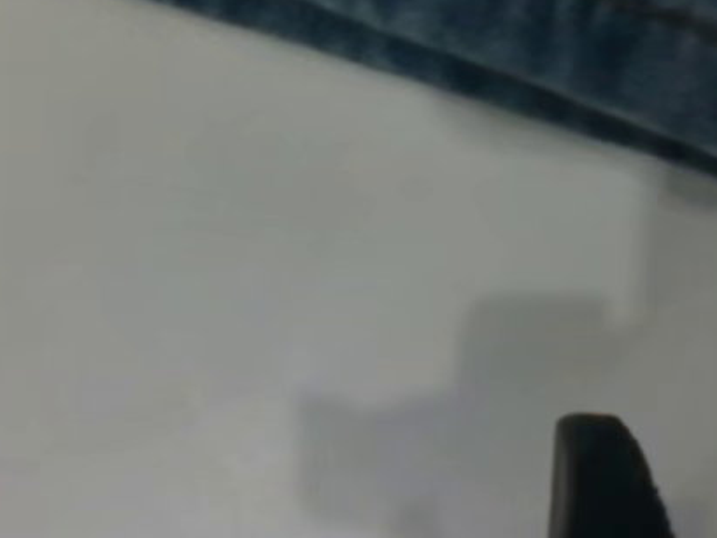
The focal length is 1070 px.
Prompt: Camera distance of the hem at (518, 18)? Answer in a sentence.
Response: I'd estimate 17.5 cm.

Prompt: Are the camera and pixel (376, 430) more than 40 cm apart?
Response: nope

Prompt: Estimate the distance between the camera and pixel (470, 391). Answer in a sentence.
Response: It's about 19.1 cm away.

Prompt: Range to pixel (551, 302)? Tell me briefly.
Response: Around 18.6 cm.

Prompt: Pixel (27, 533) is how far from the camera? Tell me briefly.
Response: Roughly 21.0 cm.

Prompt: For the log: distance between the hem at (518, 18) and pixel (470, 391)? Tell me briefly.
Response: Close to 6.6 cm.

Prompt: If I'm looking through this camera, how far away is pixel (218, 405)? Tell me briefly.
Response: 19.9 cm, roughly.

